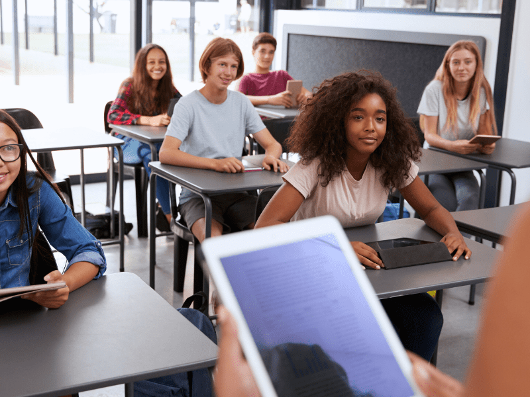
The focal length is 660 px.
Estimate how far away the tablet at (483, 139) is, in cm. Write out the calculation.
Endpoints: (471, 138), (498, 140)
Physical span: about 14.5 cm
Span in the image = sqrt((498 - 471)^2 + (140 - 138)^2) = 27 px
Distance = focal length * physical span / span in the image = 660 * 14.5 / 27 = 354.4 cm
